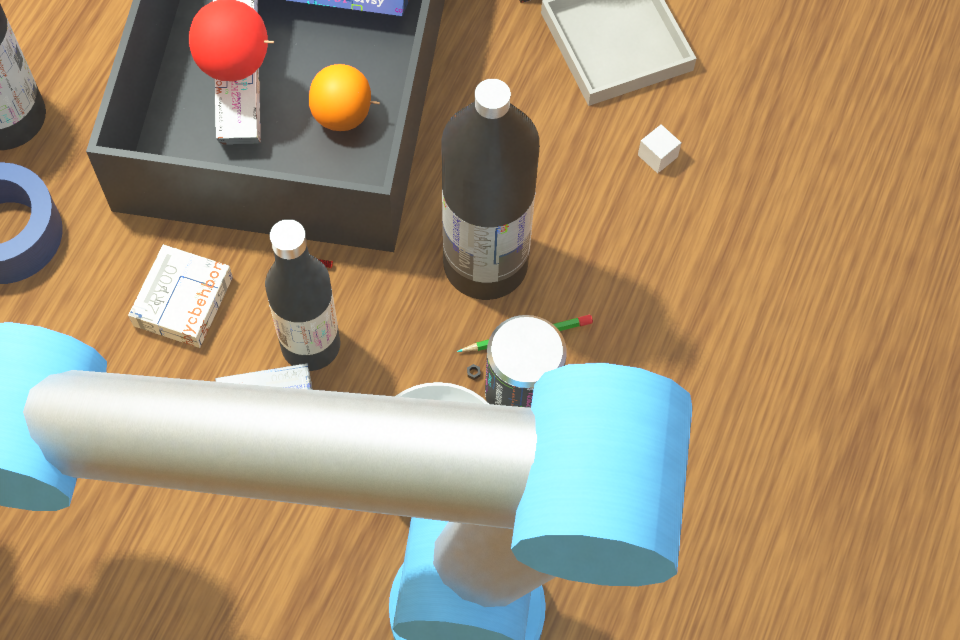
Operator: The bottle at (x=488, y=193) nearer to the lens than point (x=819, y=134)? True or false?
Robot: true
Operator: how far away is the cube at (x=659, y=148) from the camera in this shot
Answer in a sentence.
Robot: By my estimate, the cube at (x=659, y=148) is 5.2 feet from the camera.
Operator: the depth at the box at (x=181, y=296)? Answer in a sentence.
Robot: Along the camera's viewing axis, the box at (x=181, y=296) is 4.9 feet out.
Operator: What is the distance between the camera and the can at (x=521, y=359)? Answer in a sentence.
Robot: The can at (x=521, y=359) appears at a camera distance of 4.6 feet.
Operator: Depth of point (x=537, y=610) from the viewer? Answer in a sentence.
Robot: Relative to the camera, point (x=537, y=610) sits at a depth of 4.5 feet.
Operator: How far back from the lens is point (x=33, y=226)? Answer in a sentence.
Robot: The camera is separated from point (x=33, y=226) by 5.0 feet.
